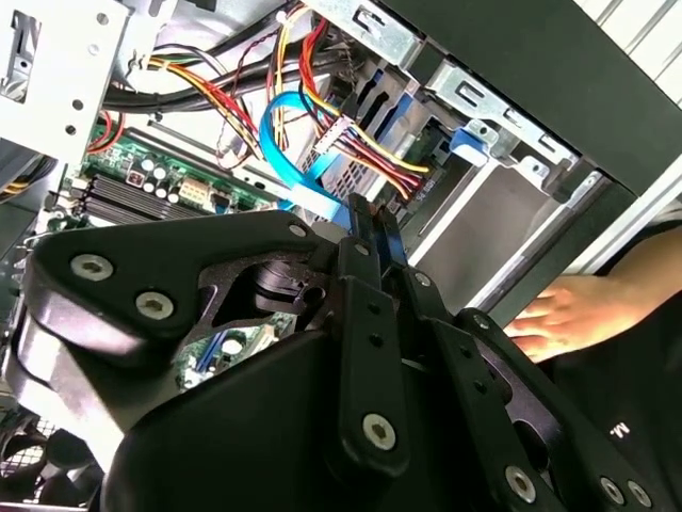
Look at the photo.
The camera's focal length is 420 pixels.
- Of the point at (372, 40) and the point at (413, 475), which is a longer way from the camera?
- The point at (372, 40).
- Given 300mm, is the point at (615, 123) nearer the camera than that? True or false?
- True
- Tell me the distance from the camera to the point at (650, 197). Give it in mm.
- It's about 426mm away.
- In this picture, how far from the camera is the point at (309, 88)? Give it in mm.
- The depth is 169mm.
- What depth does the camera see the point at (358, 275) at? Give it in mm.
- Somewhere near 113mm.
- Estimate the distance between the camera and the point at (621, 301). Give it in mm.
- 448mm, roughly.
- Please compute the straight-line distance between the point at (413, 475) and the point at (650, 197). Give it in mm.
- About 479mm.
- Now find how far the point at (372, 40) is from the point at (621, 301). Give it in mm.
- Estimated: 441mm.
